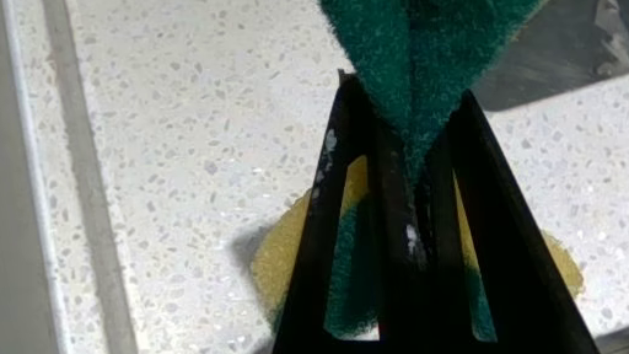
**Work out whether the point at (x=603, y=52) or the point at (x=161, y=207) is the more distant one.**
the point at (x=603, y=52)

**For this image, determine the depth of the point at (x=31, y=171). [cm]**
about 26.8 centimeters

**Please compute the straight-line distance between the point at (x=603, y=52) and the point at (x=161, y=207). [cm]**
about 39.3 centimeters

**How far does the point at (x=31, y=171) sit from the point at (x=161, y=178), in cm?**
about 5.4 centimeters

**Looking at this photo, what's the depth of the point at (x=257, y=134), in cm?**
about 31.5 centimeters

